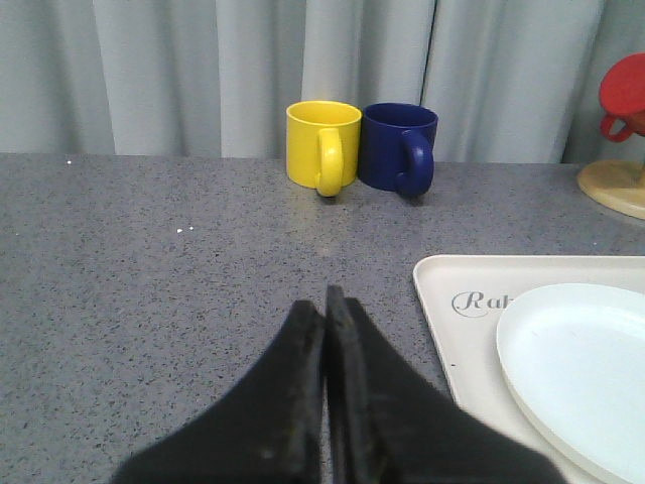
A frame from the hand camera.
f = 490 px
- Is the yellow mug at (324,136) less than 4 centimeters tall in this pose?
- No.
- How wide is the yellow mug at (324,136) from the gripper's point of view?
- 8.4 centimeters.
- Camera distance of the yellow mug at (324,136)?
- 54.0 centimeters.
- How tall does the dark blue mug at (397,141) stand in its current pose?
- 8.1 centimeters.
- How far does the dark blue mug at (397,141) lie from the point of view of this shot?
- 55.3 centimeters.
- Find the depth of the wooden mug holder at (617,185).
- 60.6 centimeters.
